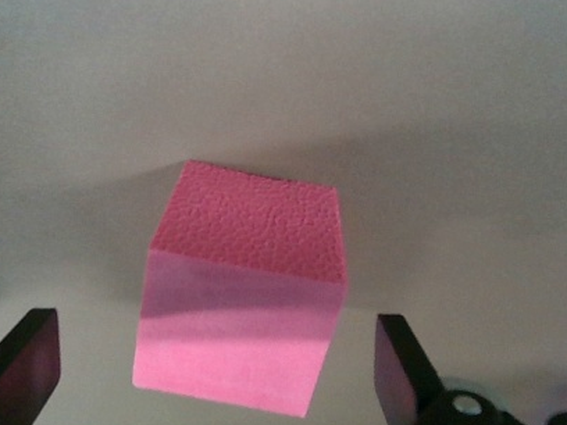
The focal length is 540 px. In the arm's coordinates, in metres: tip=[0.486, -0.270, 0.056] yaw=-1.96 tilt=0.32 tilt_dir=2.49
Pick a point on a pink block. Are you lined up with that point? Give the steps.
Pink block: pixel (245, 271)
Spot straight below the gripper: (220, 328)
Offset right in the picture ~ 0.008 m
Offset up in the picture ~ 0.022 m
Picture right, in the arm's axes = (cos(yaw), sin(yaw)) = (cos(-1.96), sin(-1.96)) = (-0.379, -0.925)
Picture up, in the arm's axes = (-sin(yaw), cos(yaw)) = (0.925, -0.379)
Move = offset right * picture right + offset up * picture up = 0.008 * (-0.379, -0.925) + 0.022 * (0.925, -0.379) = (0.017, -0.016) m
Target = tip + move = (0.486, -0.270) + (0.017, -0.016) = (0.503, -0.286) m
Length of the move = sqrt(0.017**2 + (-0.016)**2) = 0.023 m
Lined up (within 0.02 m)? 0.023 >= 0.02, so no
